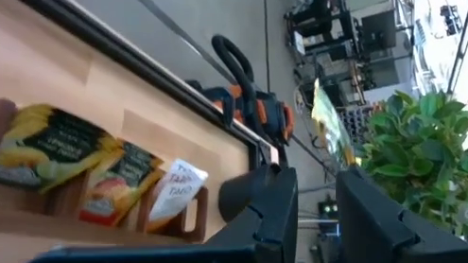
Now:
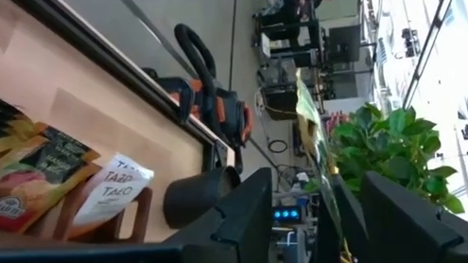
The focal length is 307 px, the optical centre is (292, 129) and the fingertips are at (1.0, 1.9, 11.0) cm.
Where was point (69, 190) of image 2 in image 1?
[143, 192]
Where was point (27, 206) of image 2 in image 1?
[115, 206]
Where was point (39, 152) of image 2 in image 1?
[119, 162]
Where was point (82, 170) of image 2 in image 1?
[151, 175]
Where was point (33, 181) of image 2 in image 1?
[117, 185]
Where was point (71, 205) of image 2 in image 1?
[146, 204]
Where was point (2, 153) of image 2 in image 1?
[95, 165]
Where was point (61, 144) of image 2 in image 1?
[134, 154]
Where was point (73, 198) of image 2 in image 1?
[147, 198]
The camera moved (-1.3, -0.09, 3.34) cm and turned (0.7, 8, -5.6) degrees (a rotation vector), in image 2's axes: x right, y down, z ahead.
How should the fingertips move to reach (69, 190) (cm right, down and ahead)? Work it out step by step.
In image 1: (143, 192)
Lens distortion: small, but the parallax is too slight for a reliable depth
Estimated depth: about 26.9 cm
Right of the camera: about -19.8 cm
Down from the camera: about 5.4 cm
Offset = (right, down, depth) - fingertips = (-19.8, 5.4, 26.9) - (1.0, 1.9, 11.0) = (-20.8, 3.5, 15.9) cm
Between the fingers? no
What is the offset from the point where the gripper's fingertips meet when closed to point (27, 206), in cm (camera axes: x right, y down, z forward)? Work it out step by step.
In image 1: (115, 206)
Lens distortion: small
Corrected for the turn = (115, 206) rotated by (-0.7, -8, 5.6) degrees = (44, 196)
Shift in x = 44 - 27 = 17 px
Pixels from centre = 44 - 292 = -248 px
Depth = (focal length * move right - pixels from centre * move ahead) / shift = (307 * (-1.3) - (-248) * 3.34) / 17 = (-399.1 - (-828.32)) / 17 = 429.22 / 17 = 25.2 cm
Right of the camera: about -22.1 cm
Down from the camera: about 6.4 cm
Offset = (right, down, depth) - fingertips = (-22.1, 6.4, 25.2) - (1.0, 1.9, 11.0) = (-23.1, 4.5, 14.2) cm
Between the fingers? no
